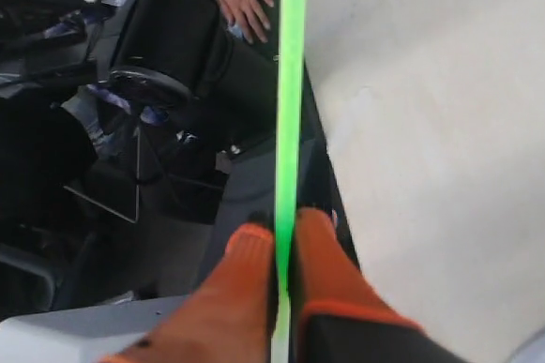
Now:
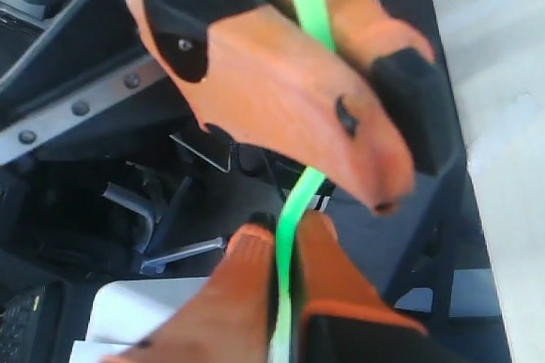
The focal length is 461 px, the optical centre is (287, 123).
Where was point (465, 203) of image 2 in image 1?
[332, 183]
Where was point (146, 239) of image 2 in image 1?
[48, 303]
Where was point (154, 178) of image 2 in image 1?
[53, 240]
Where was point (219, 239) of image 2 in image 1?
[130, 293]
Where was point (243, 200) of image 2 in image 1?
[154, 247]
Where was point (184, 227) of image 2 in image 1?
[91, 286]
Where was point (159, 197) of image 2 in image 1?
[61, 259]
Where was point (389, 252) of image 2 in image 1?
hidden
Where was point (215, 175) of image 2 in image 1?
[121, 228]
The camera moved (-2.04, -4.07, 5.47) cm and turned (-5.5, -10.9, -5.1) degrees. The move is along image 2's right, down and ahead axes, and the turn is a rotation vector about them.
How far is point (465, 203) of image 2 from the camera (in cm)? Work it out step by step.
In image 1: (332, 183)
Lens distortion: small
Corrected for the turn = (332, 183) rotated by (5.5, 10.9, 5.1) degrees = (419, 148)
Shift in y = 148 - 203 = -55 px
Pixels from centre = 148 - 123 = 25 px
Depth = (focal length · move down - pixels from centre · move ahead) / shift = (461 · (-4.07) - 25 · 5.47) / (-55) = (-1876.27 - 136.75) / (-55) = -2013.02 / (-55) = 36.6 cm
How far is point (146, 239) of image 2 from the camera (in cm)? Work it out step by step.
In image 1: (48, 303)
Lens distortion: small
Corrected for the turn = (48, 303) rotated by (5.5, 10.9, 5.1) degrees = (144, 226)
Shift in y = 226 - 239 = -13 px
Pixels from centre = 226 - 123 = 103 px
Depth = (focal length · move down - pixels from centre · move ahead) / shift = (461 · (-4.07) - 103 · 5.47) / (-13) = (-1876.27 - 563.41) / (-13) = -2439.68 / (-13) = 187.7 cm
